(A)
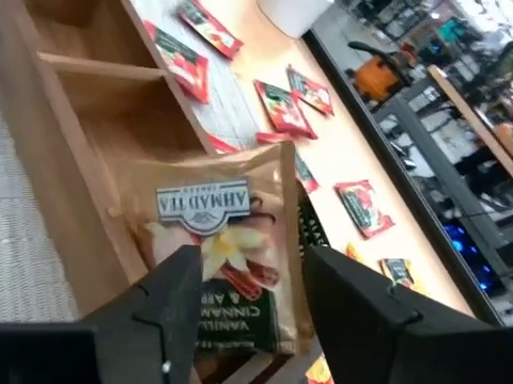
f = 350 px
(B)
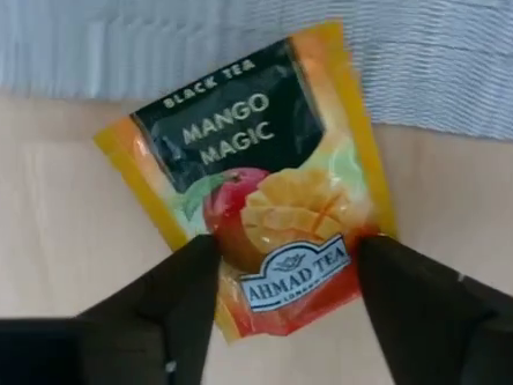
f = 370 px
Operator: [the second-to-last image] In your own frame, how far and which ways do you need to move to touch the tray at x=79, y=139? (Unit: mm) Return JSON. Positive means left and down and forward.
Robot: {"left_mm": 66, "down_mm": -28, "forward_mm": 38}
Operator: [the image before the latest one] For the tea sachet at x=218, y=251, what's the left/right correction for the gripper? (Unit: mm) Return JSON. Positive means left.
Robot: {"left_mm": 11}
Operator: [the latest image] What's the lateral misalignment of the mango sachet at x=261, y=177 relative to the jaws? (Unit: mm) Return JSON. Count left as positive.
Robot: {"left_mm": 9}
